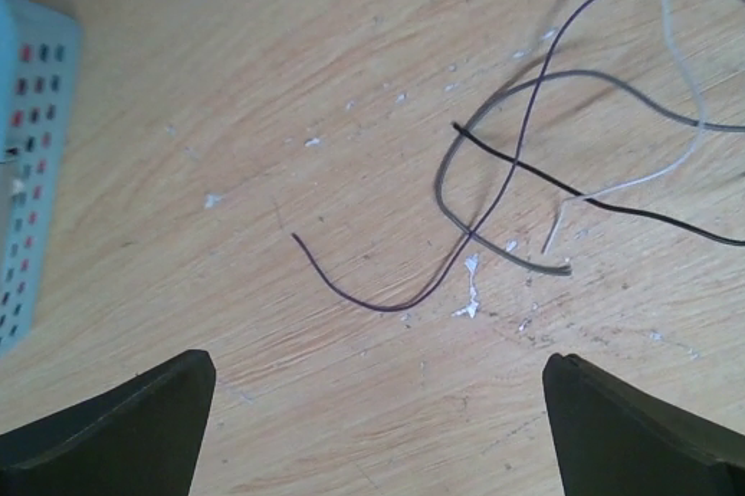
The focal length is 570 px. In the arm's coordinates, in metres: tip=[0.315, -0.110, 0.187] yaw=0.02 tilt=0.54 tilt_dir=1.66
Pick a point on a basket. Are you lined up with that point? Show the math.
Basket: at (30, 53)
Where the gripper would land: (375, 228)
Gap right in the image: about -0.149 m
Gap up in the image: about 0.090 m
Image right, in the arm's axes = (cos(yaw), sin(yaw)) = (cos(0.02), sin(0.02)) = (1.000, 0.020)
Image up, in the arm's axes = (-sin(yaw), cos(yaw)) = (-0.020, 1.000)
Move = gap right * image right + gap up * image up = -0.149 * (1.000, 0.020) + 0.090 * (-0.020, 1.000) = (-0.151, 0.087) m
New position = tip + move = (0.315, -0.110) + (-0.151, 0.087) = (0.164, -0.023) m
Distance to move = sqrt((-0.151)^2 + 0.087^2) = 0.174 m
Lined up (within 0.02 m)? 0.174 >= 0.02, so no
